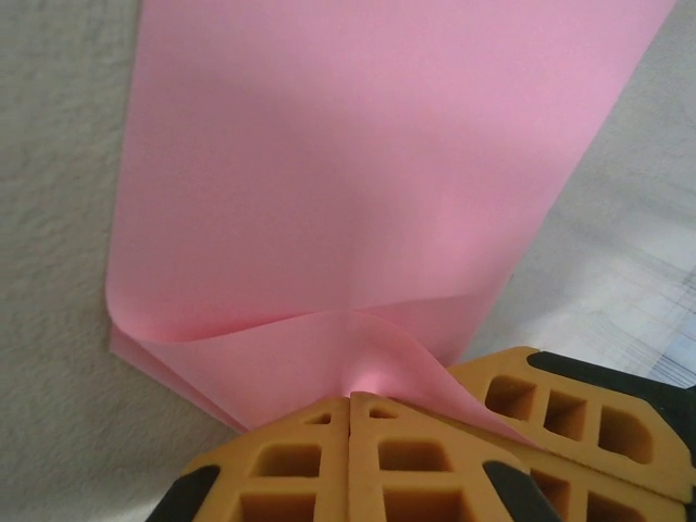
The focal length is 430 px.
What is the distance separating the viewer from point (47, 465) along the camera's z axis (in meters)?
0.061

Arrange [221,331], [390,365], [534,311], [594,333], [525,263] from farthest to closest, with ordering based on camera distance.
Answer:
[594,333] > [534,311] > [525,263] > [390,365] > [221,331]

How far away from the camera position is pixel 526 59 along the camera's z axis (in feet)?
0.269

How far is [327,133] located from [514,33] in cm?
4.3

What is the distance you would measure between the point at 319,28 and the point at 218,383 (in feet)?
0.186

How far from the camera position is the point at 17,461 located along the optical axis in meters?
0.058

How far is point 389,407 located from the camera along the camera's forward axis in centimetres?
8.3

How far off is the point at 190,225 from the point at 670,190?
20.9 centimetres

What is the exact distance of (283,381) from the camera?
0.083 meters

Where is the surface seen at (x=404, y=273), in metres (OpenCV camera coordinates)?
(0.013, 0.003, 0.091)

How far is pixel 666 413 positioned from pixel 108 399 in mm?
111

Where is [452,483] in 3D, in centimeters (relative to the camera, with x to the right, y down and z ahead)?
(1.5, 3.1, 5.9)

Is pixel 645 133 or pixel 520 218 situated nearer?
pixel 520 218

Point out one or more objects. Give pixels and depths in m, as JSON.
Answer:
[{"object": "sheet", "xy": [359, 185], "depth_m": 0.072}]

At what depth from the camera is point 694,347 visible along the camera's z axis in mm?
554

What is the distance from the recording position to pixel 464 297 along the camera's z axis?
11.4cm

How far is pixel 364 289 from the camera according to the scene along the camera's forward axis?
0.086 meters

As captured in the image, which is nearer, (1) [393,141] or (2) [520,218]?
(1) [393,141]
